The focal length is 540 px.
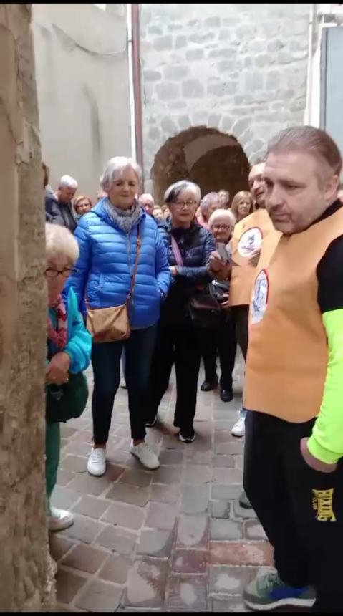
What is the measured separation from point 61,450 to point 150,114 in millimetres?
7803

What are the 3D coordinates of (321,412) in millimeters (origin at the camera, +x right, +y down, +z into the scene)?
(413, 287, 1500)

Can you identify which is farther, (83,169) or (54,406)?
(83,169)

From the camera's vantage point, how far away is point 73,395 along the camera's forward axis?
227cm

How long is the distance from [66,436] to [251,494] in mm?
2025

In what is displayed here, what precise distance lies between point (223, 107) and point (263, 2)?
8.38 meters

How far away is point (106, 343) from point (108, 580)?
1.19m

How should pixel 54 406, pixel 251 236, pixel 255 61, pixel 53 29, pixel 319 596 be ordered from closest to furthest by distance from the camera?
pixel 319 596, pixel 54 406, pixel 251 236, pixel 53 29, pixel 255 61

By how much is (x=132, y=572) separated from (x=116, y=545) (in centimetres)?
21

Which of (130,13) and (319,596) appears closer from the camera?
(319,596)

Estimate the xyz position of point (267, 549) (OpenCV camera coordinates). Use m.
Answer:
(0.43, 1.09, 2.46)

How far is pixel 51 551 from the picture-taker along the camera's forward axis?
245cm

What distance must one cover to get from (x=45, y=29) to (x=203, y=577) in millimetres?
7314

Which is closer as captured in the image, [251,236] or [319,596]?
[319,596]

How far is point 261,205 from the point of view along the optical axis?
115 inches

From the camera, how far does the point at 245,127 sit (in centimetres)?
971

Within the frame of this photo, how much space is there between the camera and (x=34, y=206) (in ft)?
4.76

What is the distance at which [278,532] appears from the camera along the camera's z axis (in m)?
1.95

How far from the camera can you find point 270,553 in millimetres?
2436

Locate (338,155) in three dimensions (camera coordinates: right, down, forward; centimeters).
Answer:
(48, -44, 158)

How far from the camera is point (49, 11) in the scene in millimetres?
7438

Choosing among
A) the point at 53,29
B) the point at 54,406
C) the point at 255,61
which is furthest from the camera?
the point at 255,61

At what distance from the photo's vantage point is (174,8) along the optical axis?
9547mm
